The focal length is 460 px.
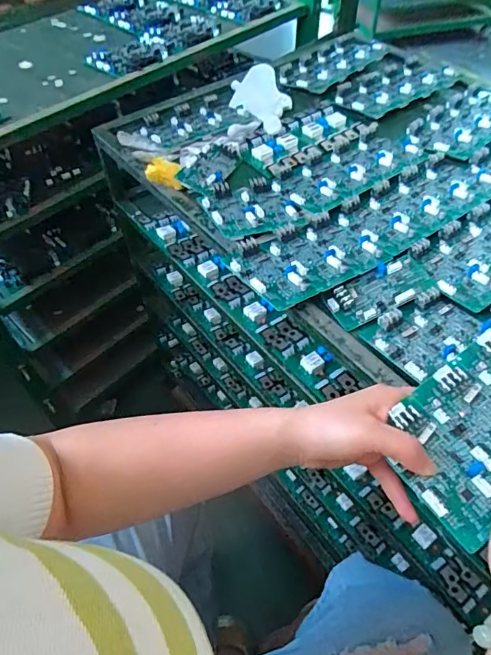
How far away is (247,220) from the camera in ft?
1.660

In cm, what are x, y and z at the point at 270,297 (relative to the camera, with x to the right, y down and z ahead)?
(2.4, -2.8, 43.2)

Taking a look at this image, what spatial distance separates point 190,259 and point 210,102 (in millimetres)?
249

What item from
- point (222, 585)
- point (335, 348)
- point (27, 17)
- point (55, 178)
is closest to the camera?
point (335, 348)

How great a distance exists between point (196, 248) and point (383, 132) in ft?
0.998

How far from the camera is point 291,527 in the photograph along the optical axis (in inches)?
35.19

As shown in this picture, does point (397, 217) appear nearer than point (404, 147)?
Yes

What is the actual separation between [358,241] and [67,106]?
1.760ft

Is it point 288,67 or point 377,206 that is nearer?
point 377,206

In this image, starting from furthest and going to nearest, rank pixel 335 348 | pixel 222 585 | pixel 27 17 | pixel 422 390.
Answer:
pixel 222 585 → pixel 27 17 → pixel 335 348 → pixel 422 390

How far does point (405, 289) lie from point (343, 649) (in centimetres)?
35.6

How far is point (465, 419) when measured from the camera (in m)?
0.348

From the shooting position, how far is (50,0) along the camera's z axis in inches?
24.53

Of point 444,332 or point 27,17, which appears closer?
point 444,332

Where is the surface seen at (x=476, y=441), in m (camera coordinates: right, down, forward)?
(0.173, 0.085, 0.342)

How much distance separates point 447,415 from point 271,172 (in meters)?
0.374

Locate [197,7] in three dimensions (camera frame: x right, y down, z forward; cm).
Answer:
(-10.3, -68.5, 98.1)

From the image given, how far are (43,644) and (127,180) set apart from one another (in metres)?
0.703

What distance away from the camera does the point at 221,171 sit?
1.896 ft

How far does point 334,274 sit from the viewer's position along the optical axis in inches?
17.90

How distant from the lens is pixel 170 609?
25.9 cm

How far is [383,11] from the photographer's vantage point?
7.553ft

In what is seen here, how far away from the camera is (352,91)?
0.701m
